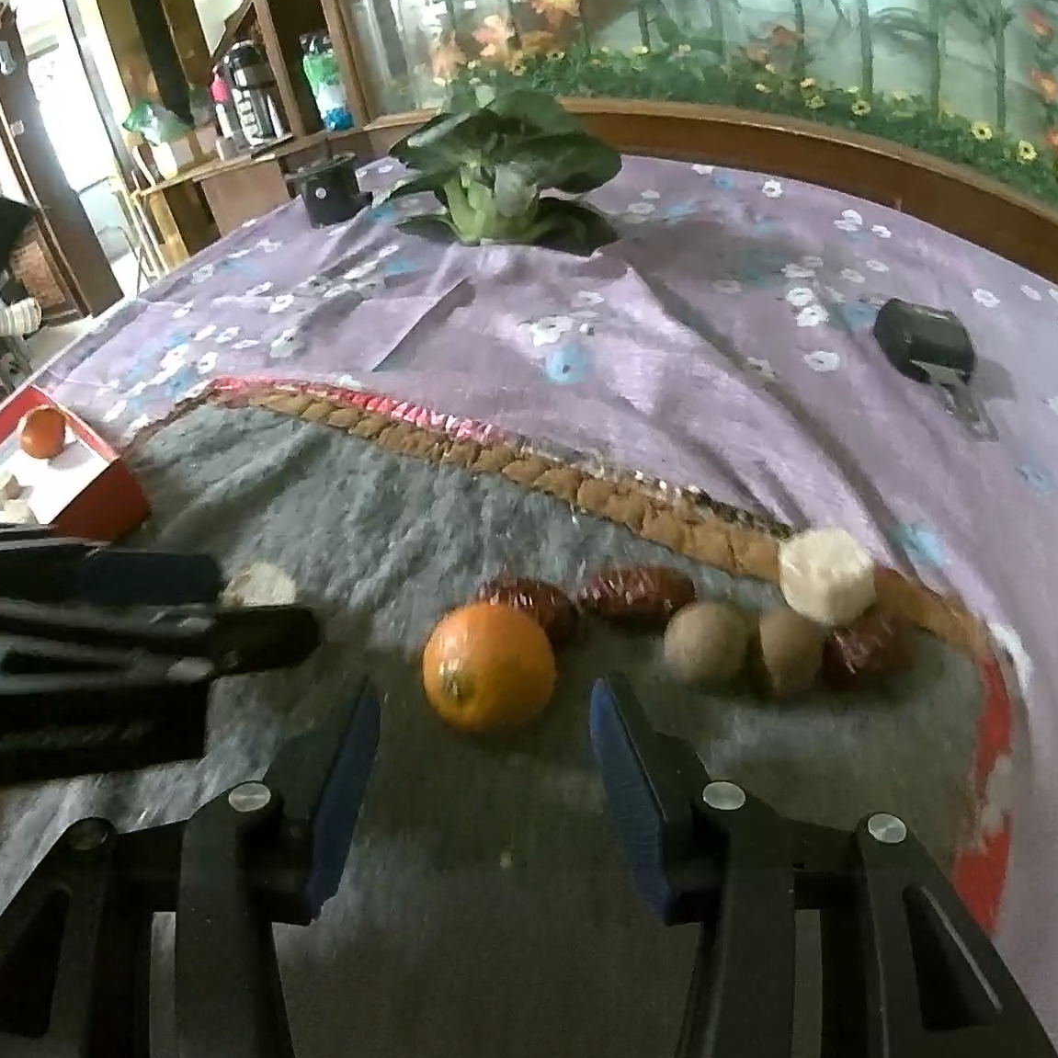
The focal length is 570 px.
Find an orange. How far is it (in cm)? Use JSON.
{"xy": [488, 669], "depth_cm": 12.8}
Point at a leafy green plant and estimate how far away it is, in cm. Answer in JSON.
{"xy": [488, 163], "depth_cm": 29.9}
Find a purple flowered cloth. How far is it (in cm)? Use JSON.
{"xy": [712, 354], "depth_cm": 20.9}
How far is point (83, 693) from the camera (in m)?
0.075
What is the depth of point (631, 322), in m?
0.249
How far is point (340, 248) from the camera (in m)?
0.414
